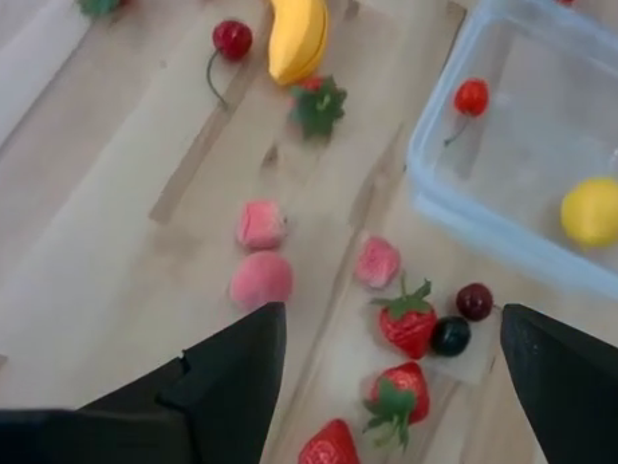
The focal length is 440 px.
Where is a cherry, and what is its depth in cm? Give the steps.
Pixel: (473, 302)
Edges: (474, 283), (474, 321)
Apparent size = 321 - 283 = 38 px
True size ≈ 2.2 cm
Distance = focal length * true size / apparent size = 440 * 2.2 / 38 = 25.5 cm
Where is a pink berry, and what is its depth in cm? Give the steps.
Pixel: (377, 266)
Edges: (367, 285), (388, 243)
Apparent size = sqrt((388 - 367)^2 + (285 - 243)^2) = 47 px
True size ≈ 2.8 cm
Distance = focal length * true size / apparent size = 440 * 2.8 / 47 = 26.2 cm
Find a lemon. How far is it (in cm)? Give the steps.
Pixel: (598, 205)
Edges: (597, 177), (597, 246)
Apparent size = 246 - 177 = 69 px
True size ≈ 4.5 cm
Distance = focal length * true size / apparent size = 440 * 4.5 / 69 = 28.7 cm
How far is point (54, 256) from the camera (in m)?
0.238
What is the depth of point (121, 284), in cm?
24.0
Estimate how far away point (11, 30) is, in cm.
27.3
